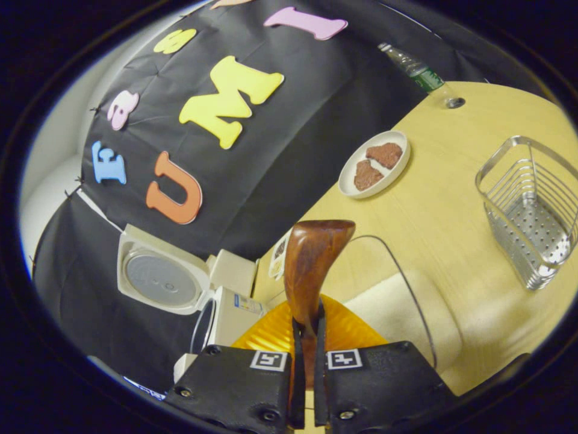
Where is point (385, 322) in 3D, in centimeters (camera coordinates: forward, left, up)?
(16.6, -10.4, -13.3)

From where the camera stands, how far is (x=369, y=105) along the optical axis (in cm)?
47.0

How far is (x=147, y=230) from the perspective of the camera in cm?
78.7

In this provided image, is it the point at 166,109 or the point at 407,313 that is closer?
the point at 407,313

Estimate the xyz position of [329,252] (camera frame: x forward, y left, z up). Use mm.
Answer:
(79, -17, -17)

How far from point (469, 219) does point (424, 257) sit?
81mm

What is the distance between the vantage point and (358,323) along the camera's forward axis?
0.284 feet

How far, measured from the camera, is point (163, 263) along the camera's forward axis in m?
0.309

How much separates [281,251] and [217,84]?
682 mm

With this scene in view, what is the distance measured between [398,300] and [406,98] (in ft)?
2.174

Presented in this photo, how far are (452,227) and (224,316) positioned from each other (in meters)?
0.343

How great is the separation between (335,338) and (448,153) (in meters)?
0.342

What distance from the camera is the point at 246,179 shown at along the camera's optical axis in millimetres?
655

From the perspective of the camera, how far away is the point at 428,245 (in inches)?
7.66

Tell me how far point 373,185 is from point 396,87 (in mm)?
461

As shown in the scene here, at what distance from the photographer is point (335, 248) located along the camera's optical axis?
0.079 m

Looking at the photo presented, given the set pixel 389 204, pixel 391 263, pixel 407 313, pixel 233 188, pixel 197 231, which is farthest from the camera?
pixel 197 231

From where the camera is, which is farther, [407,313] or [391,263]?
[391,263]

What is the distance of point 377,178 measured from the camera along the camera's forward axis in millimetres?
346

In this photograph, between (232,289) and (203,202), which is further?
(203,202)

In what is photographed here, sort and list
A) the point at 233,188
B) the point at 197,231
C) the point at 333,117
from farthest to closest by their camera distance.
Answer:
the point at 197,231
the point at 233,188
the point at 333,117

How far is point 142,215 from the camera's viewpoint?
756 millimetres

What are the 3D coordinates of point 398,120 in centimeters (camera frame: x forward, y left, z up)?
(48.4, -34.9, 36.3)
